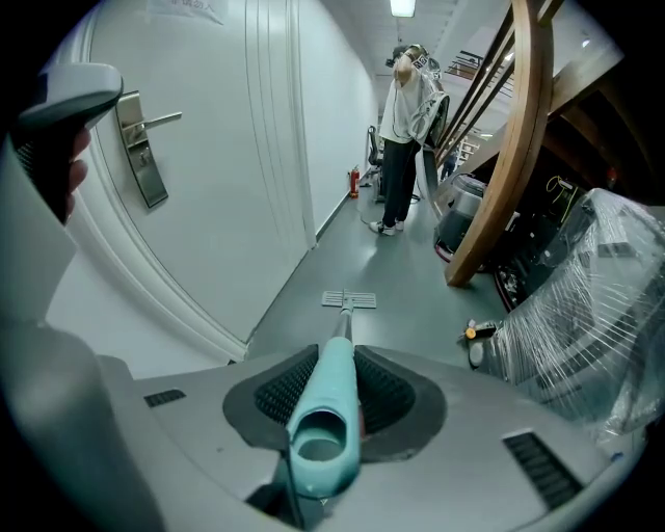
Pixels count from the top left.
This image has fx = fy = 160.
The range from the camera to the surface at (243, 324) is 89.7 centimeters.
The depth of the surface at (240, 325) is 86.8 centimeters.
In camera coordinates, the surface at (468, 334) has a depth of 83.2 centimeters.
The additional distance from the camera to the surface at (387, 250), beyond the surface at (364, 313), is 50.3 centimeters.
The vector from the surface at (364, 313) to the surface at (326, 135) has a length of 175.9 centimeters.
Comparing how far the surface at (249, 260) and the surface at (326, 135) are from the camera, the farther is the surface at (326, 135).
